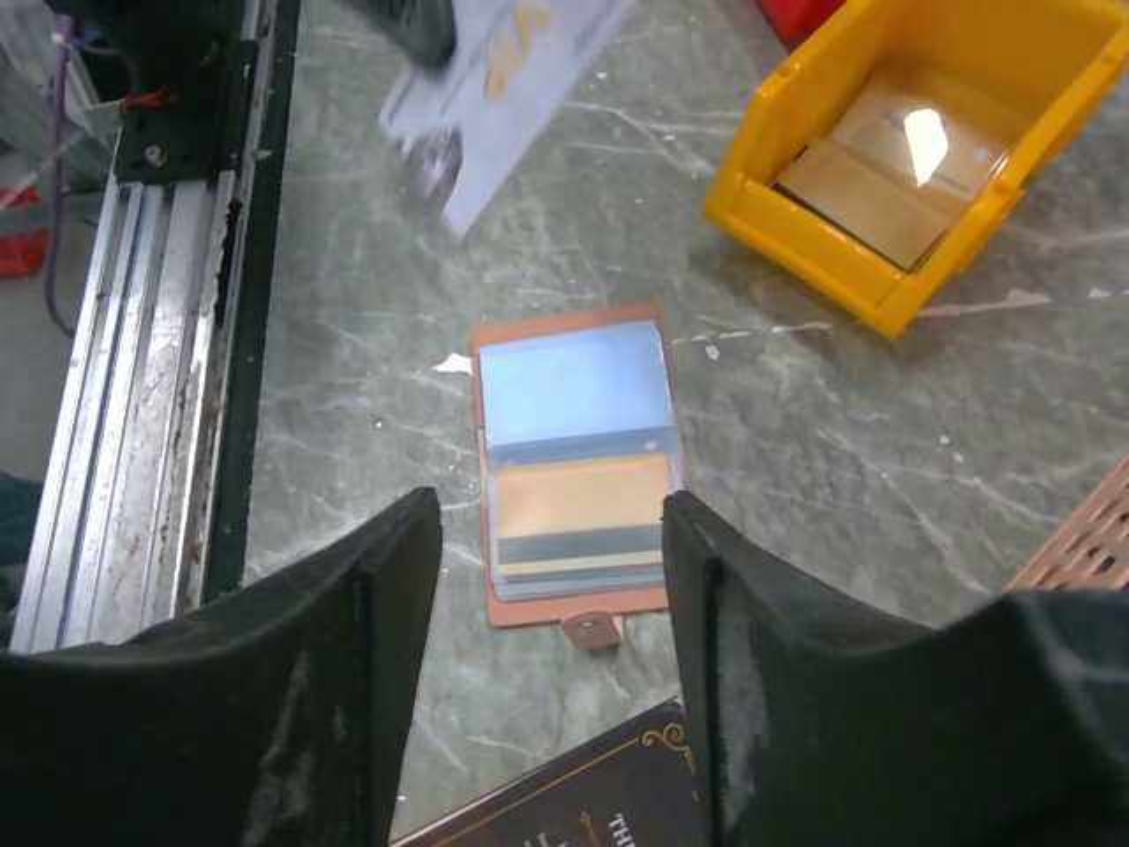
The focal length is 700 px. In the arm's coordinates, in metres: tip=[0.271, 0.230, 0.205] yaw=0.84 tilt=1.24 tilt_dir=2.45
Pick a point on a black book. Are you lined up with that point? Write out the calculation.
Black book: at (621, 789)
Going straight down, the gripper lands at: (617, 592)
Offset right in the picture ≈ 0.002 m
Offset up in the picture ≈ -0.083 m
Picture right, in the arm's axes = (cos(yaw), sin(yaw)) = (cos(0.84), sin(0.84)) = (0.667, 0.745)
Picture up, in the arm's axes = (-sin(yaw), cos(yaw)) = (-0.745, 0.667)
Move = offset right · picture right + offset up · picture up = 0.002 · (0.667, 0.745) + (-0.083) · (-0.745, 0.667) = (0.063, -0.054) m
Target = tip + move = (0.271, 0.230) + (0.063, -0.054) = (0.334, 0.176) m
Distance to move = √(0.063² + (-0.054)²) = 0.083 m
Lined up (within 0.02 m)? 0.083 ≥ 0.02, so no
